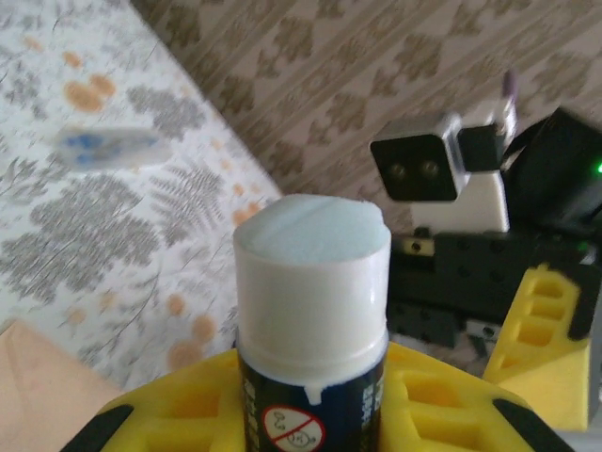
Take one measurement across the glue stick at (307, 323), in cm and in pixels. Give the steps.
Real size ≈ 2.1 cm
Edges: (239, 323), (385, 323)
Apparent size = 385 − 239 = 146 px
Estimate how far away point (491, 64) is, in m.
0.517
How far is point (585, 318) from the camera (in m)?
0.125
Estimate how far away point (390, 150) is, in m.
0.184
